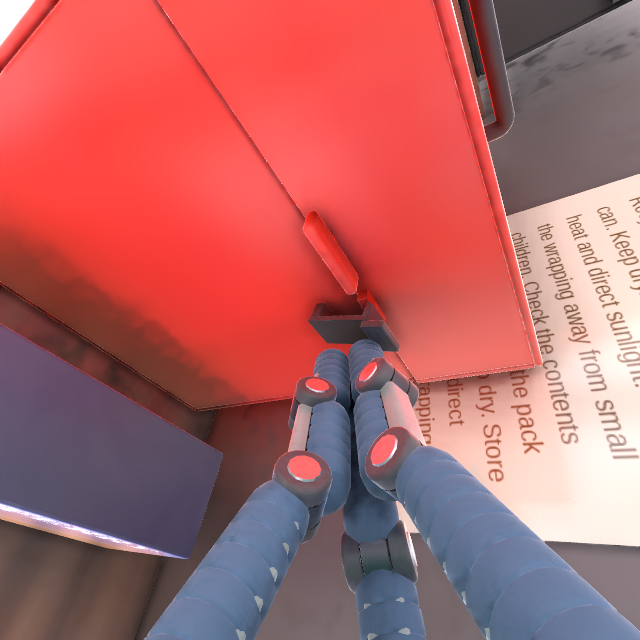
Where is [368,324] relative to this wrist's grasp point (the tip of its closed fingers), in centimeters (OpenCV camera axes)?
(0.7, -2.3, -0.1)

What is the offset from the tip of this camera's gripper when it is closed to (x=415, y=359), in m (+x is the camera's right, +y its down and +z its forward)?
(0.041, -0.003, 0.050)

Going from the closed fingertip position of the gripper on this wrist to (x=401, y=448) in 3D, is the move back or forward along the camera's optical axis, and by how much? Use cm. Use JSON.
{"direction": "back", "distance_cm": 7.8}

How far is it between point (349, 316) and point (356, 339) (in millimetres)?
16

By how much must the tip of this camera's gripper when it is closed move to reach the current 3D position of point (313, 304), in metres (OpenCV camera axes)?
(-0.018, -0.033, 0.029)

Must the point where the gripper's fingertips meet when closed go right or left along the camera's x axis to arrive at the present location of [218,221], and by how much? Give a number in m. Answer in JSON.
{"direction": "left", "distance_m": 0.058}

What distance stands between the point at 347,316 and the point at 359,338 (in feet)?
0.05

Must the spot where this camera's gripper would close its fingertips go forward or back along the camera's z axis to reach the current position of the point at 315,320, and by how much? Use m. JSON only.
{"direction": "forward", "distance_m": 0.020}

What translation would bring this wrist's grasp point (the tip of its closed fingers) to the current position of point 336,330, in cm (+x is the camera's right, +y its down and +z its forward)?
(-0.6, -2.0, 1.9)

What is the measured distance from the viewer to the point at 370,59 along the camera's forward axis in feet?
0.35

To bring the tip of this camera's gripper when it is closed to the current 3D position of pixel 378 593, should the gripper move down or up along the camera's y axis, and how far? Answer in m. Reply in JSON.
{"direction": "down", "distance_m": 0.041}

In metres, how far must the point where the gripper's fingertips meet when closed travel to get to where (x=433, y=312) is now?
0.05

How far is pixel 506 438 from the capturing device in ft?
0.68

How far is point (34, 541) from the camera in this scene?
215mm

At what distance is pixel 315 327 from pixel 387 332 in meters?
0.04

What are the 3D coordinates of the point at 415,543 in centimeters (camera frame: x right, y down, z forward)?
(5.1, 11.9, 19.9)

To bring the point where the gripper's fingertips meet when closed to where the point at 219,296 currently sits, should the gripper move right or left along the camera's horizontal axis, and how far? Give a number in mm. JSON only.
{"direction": "left", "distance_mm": 68}

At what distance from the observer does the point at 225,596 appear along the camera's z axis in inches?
2.51

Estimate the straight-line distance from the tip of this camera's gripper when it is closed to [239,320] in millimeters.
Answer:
82

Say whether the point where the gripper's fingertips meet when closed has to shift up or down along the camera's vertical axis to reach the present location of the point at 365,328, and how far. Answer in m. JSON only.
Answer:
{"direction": "up", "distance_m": 0.022}
